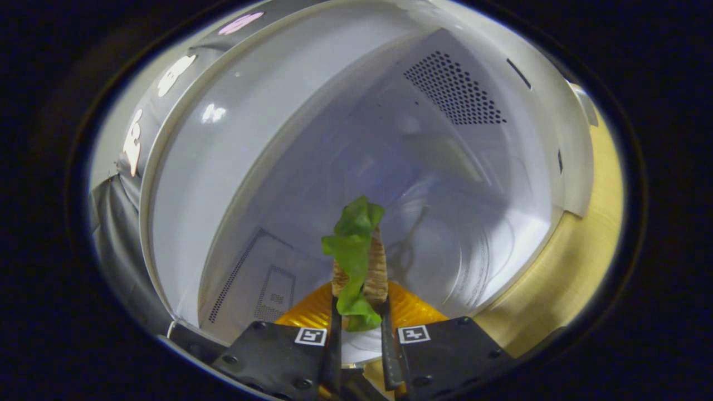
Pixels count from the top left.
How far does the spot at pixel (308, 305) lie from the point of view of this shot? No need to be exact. The spot at pixel (308, 305) sits about 0.09 metres away.
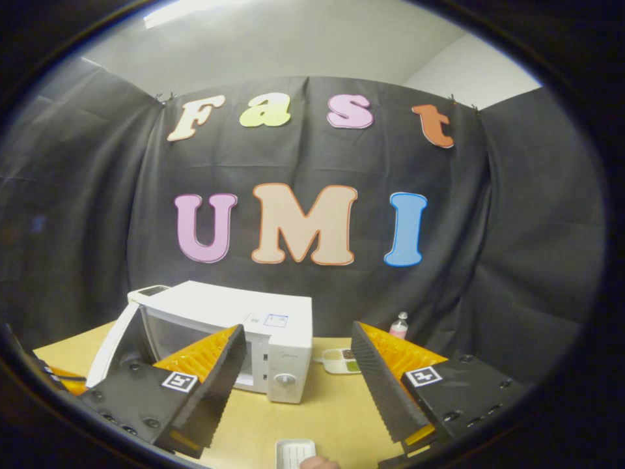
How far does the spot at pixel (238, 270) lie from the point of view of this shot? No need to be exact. The spot at pixel (238, 270) sits about 0.77 metres away.
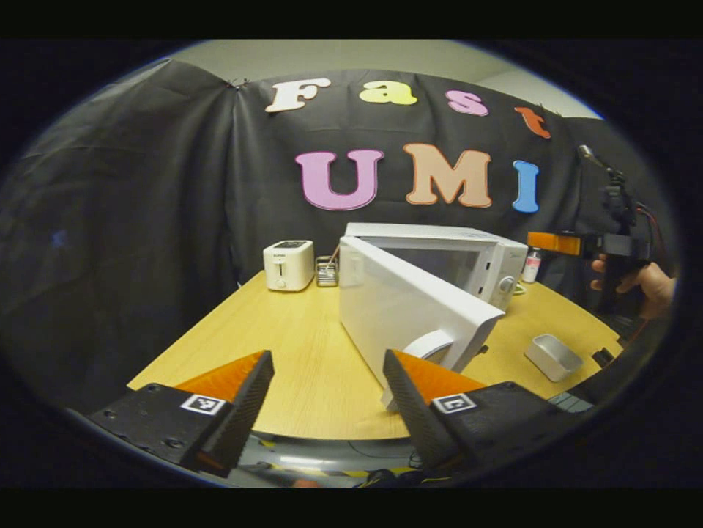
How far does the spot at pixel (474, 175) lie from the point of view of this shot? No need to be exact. The spot at pixel (474, 175) sits about 0.78 metres away.
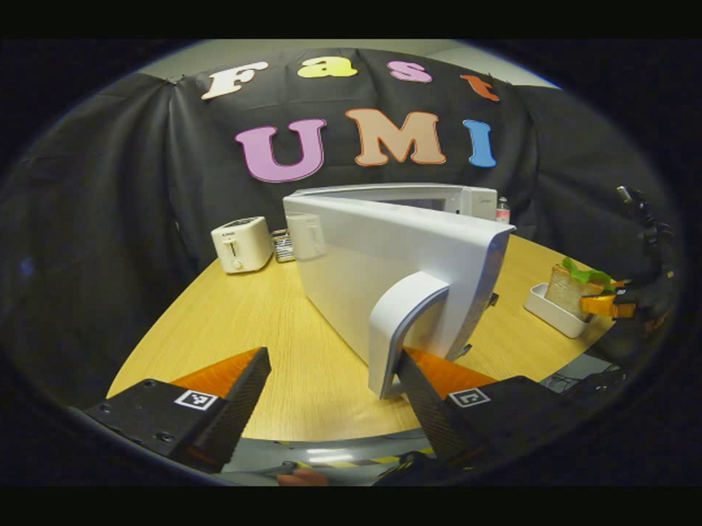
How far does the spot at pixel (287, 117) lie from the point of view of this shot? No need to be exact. The spot at pixel (287, 117) sits about 0.62 metres away.
